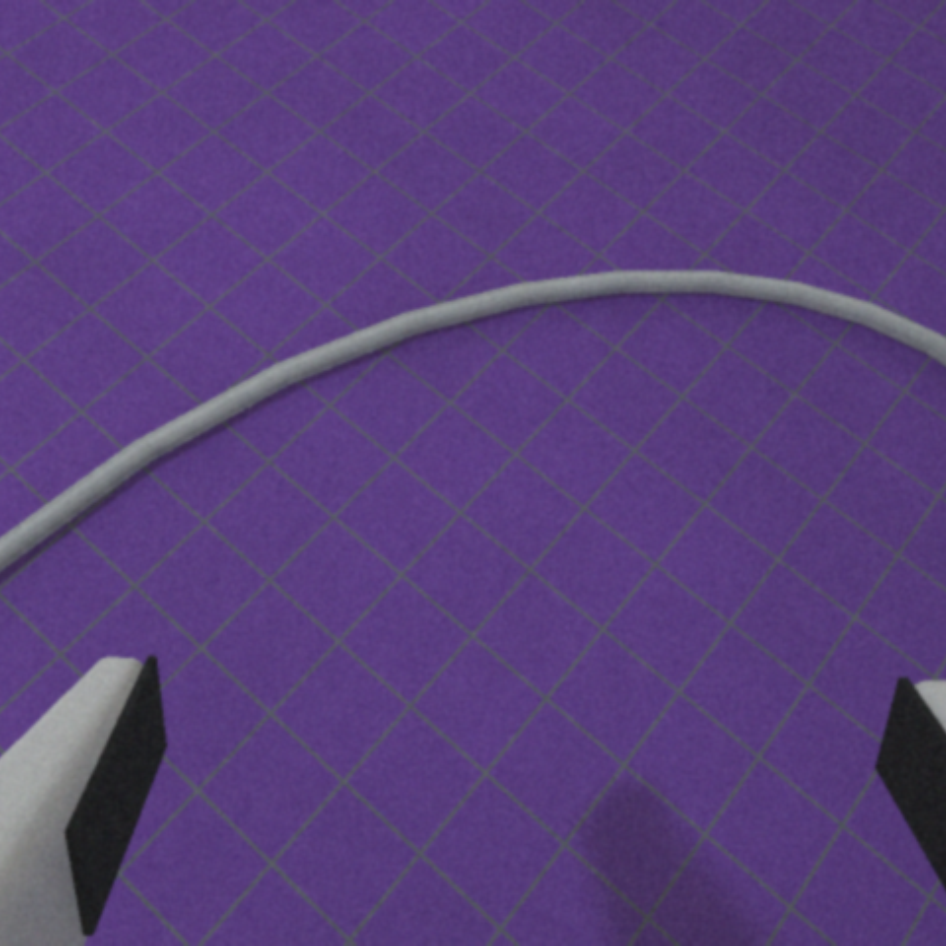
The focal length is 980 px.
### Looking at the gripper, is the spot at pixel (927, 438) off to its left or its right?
Right, judging by the image.

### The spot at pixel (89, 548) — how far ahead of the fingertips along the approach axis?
Something like 10.1 centimeters.

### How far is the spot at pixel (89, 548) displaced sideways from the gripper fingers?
About 8.8 centimeters to the left.

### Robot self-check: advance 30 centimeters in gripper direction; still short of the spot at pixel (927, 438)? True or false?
False.

